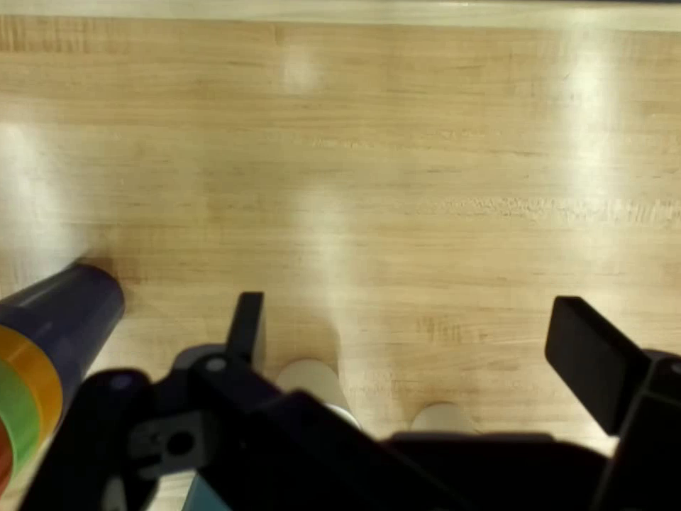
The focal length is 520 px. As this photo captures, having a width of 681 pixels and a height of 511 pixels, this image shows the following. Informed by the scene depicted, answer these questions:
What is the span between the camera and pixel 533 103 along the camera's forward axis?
1.413 ft

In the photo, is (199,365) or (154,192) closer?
(199,365)

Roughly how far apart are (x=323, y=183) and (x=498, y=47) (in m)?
0.175

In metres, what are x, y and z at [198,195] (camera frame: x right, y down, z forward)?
(-0.120, -0.050, 0.432)

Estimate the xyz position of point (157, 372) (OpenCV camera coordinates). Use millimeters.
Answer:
(-162, 104, 453)

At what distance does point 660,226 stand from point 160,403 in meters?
0.470

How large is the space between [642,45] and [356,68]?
0.227 m

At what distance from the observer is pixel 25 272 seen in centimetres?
43.9

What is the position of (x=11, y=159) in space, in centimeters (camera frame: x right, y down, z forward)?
(-27.5, -8.1, 42.2)

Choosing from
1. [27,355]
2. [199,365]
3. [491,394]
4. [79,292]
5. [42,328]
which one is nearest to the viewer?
[199,365]

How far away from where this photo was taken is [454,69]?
42.2 centimetres

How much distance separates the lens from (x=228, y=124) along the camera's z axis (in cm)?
42.3

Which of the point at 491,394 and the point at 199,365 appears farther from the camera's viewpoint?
the point at 491,394

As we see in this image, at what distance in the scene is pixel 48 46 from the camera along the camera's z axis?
40.6 cm

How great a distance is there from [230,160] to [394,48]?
6.26 inches

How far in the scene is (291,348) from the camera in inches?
17.95

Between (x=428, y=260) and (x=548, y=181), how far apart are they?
11.8 cm

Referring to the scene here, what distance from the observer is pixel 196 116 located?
421 mm

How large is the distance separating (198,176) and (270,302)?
0.123 metres

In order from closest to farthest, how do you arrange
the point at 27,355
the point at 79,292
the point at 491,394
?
the point at 27,355, the point at 79,292, the point at 491,394

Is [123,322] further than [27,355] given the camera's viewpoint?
Yes

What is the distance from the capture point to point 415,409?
479 millimetres

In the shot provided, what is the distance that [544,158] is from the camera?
44.0 cm
